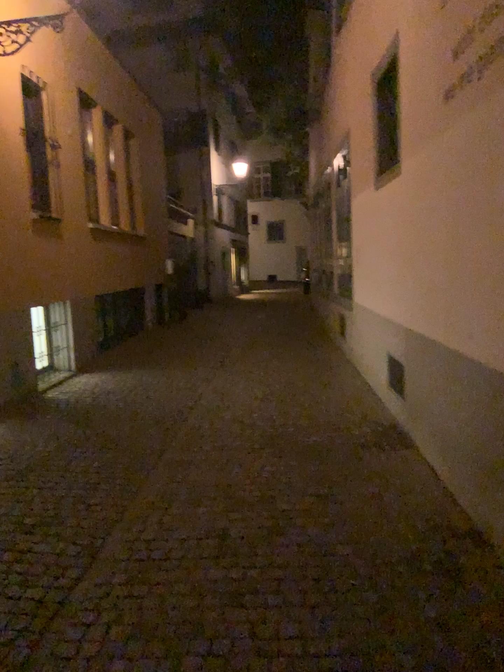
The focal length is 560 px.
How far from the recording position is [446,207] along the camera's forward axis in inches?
136

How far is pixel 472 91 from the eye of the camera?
9.50ft

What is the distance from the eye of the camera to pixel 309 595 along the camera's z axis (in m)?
2.51

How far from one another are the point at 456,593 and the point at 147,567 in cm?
150

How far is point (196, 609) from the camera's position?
8.15 ft

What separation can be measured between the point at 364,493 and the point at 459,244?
1.63 meters

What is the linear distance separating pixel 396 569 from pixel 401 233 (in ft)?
9.26

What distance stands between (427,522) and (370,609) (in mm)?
869

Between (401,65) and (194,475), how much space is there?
139 inches

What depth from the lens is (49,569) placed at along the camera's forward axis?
287 centimetres

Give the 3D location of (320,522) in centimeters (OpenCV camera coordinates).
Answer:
(40, 111, 318)

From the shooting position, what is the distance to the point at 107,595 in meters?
2.62

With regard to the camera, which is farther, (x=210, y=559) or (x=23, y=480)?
(x=23, y=480)

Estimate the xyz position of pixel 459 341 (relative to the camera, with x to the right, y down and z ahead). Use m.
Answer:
(1.24, 0.07, 3.30)

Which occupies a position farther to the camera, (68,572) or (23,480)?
(23,480)

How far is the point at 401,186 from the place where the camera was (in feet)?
14.7

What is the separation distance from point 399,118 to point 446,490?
9.38 feet

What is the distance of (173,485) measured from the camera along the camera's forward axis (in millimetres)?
3875

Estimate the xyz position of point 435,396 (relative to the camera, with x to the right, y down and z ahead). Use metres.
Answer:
(1.30, 0.48, 3.90)

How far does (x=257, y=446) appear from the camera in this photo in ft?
15.1
